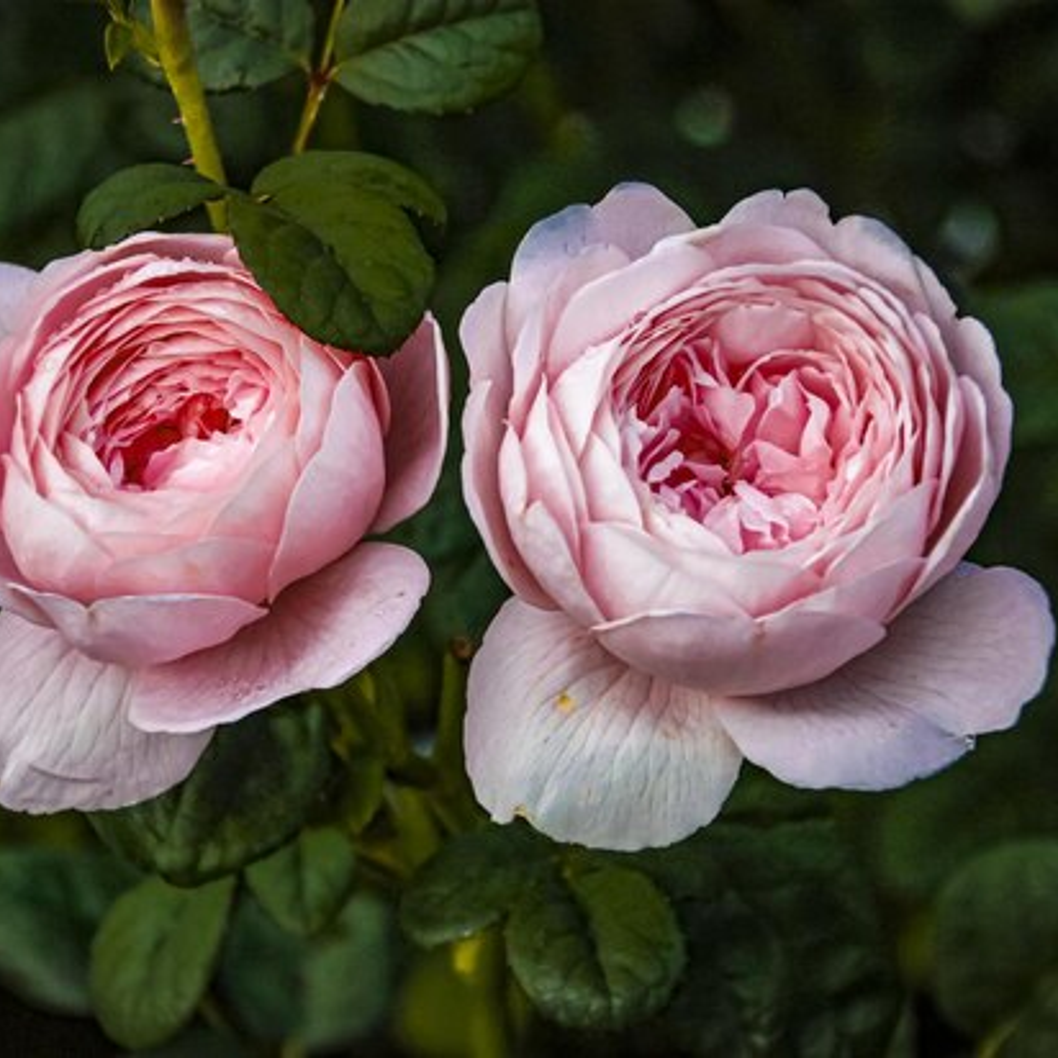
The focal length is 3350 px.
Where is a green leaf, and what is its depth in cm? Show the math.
Pixel: (229, 799)
Opposite edges: (129, 861), (324, 735)
Apparent span = sqrt((324 - 129)**2 + (861 - 735)**2) = 232 px
Physical span ~ 3.7 cm
Distance = focal length * physical span / apparent span = 3350 * 3.7 / 232 = 53.4 cm
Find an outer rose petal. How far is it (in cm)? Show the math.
Pixel: (910, 689)
Opposite edges: (763, 766), (1049, 615)
Apparent span = sqrt((1049 - 763)**2 + (766 - 615)**2) = 323 px
Physical span ~ 4.6 cm
Distance = focal length * physical span / apparent span = 3350 * 4.6 / 323 = 47.7 cm
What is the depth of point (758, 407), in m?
0.501
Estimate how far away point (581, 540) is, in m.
0.476
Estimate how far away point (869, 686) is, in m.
0.481
